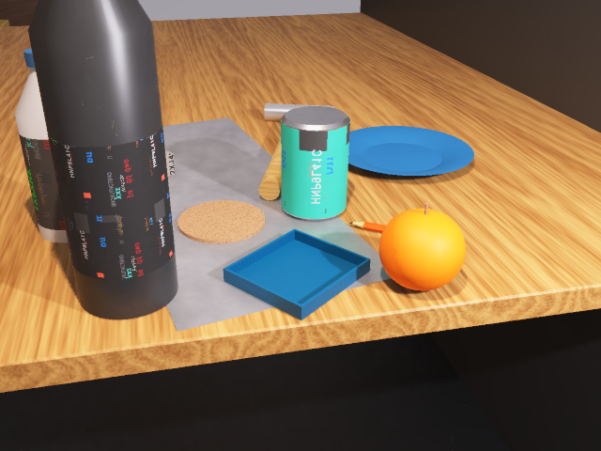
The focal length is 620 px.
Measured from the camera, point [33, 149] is 592 mm away.
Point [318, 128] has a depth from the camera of 632 mm.
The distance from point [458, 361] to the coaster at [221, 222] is 1013 mm.
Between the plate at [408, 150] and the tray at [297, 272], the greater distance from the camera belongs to the plate.
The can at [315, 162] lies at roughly 647 mm from the camera.
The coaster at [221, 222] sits 672 mm from the camera.
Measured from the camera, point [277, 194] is 724 mm away.
